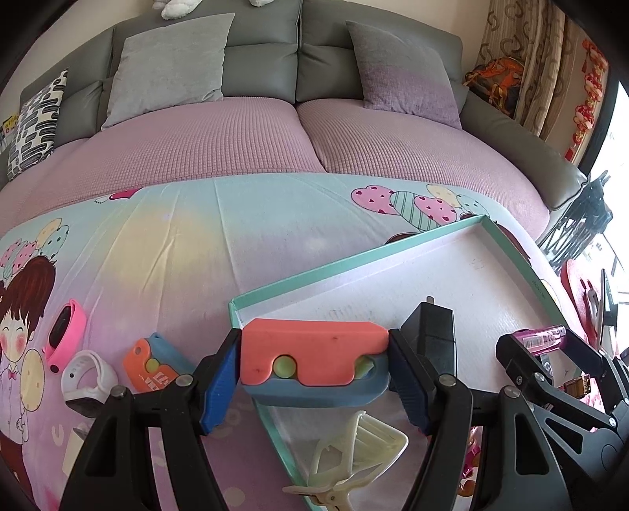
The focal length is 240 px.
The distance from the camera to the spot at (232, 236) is 209 millimetres.
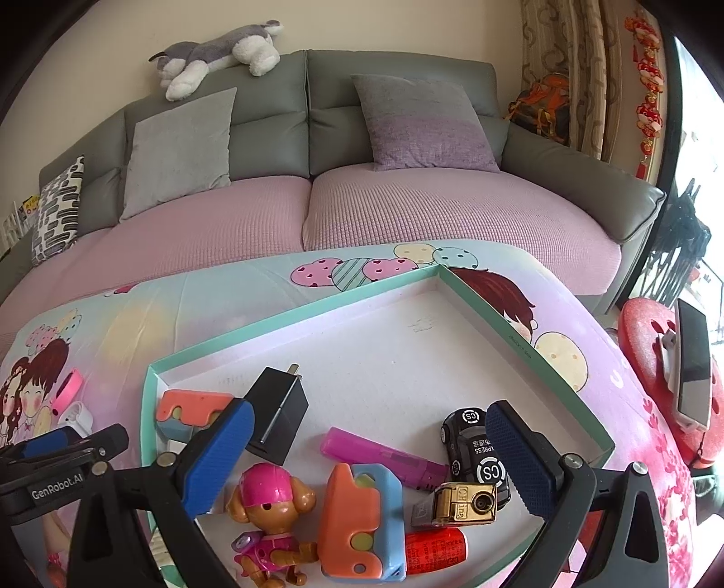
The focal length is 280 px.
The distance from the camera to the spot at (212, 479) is 67 millimetres.
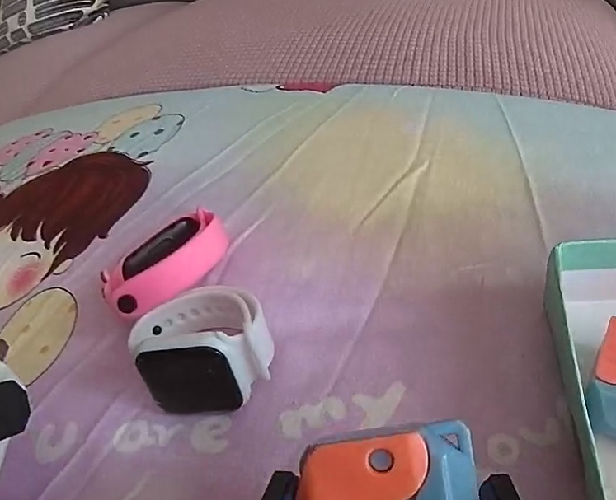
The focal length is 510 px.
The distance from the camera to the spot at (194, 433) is 173 millimetres.
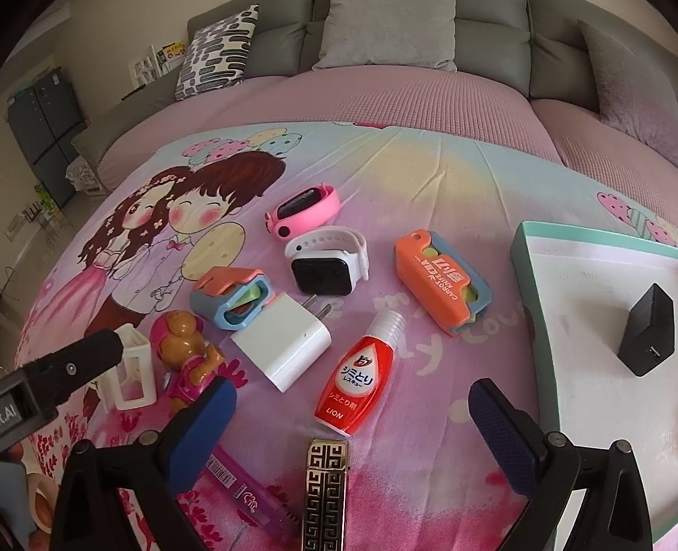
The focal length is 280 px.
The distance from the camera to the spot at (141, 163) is 669 millimetres.
